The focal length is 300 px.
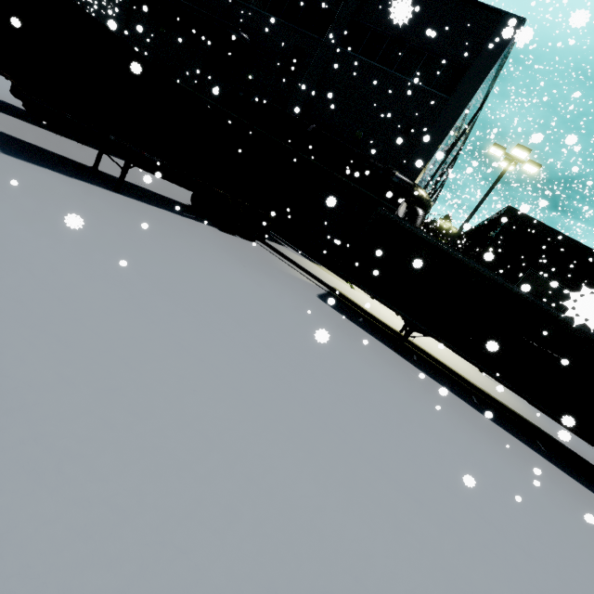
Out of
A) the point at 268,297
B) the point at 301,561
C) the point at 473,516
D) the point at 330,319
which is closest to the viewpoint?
the point at 301,561

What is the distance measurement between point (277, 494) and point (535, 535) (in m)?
5.19

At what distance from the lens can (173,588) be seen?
1989 mm

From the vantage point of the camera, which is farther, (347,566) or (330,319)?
(330,319)

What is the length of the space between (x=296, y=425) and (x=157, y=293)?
127 inches

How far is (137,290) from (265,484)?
3.62 m

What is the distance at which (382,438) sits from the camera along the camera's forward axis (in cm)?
513

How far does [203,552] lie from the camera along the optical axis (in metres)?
2.26

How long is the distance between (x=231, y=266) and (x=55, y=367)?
6.22m

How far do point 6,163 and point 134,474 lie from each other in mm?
7757

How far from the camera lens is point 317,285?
13531mm

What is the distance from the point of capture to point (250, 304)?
23.2 ft

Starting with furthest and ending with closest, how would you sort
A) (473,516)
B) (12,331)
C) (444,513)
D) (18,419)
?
1. (473,516)
2. (444,513)
3. (12,331)
4. (18,419)

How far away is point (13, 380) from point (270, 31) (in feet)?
76.0

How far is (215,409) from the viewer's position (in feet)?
11.8

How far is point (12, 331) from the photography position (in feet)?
9.80

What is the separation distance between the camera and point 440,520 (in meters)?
4.08

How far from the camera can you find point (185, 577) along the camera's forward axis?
2072 mm

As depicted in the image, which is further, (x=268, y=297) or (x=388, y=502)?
(x=268, y=297)

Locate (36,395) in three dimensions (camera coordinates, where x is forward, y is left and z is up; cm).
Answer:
(258, 226, -86)

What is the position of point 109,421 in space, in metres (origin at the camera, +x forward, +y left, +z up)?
(2.73, 1.73, -1.15)

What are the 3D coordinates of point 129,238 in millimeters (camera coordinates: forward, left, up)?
(6629, 3739, 1315)

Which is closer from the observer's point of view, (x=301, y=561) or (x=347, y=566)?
(x=301, y=561)
